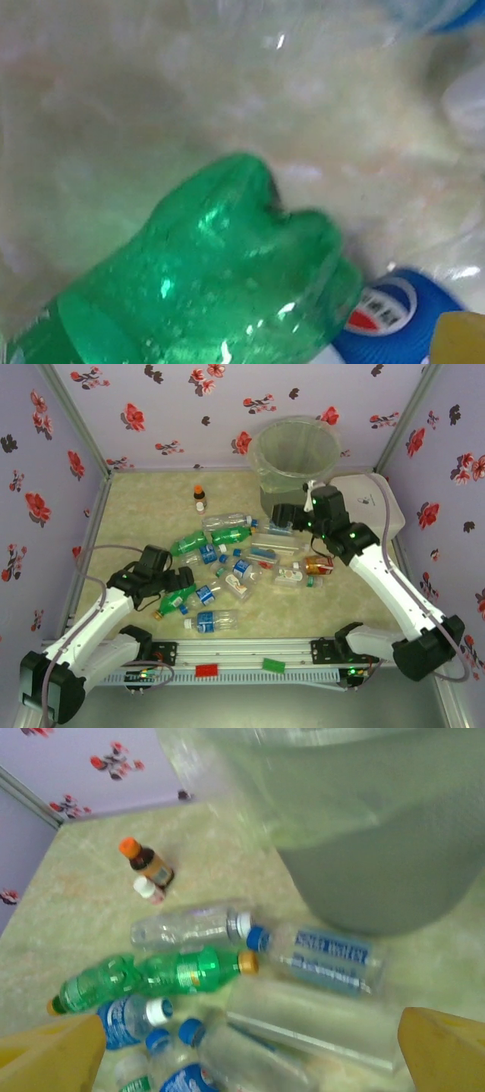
[INFO] viewer distance to point (370, 138) (mm): 195
[INFO] 3D distance between point (251, 359) and the crinkled green bottle at (195, 315) (mm): 19
[INFO] viewer distance to point (243, 224) (mm): 130
[INFO] the crinkled green bottle at (195, 315) z distance from camera (mm): 125
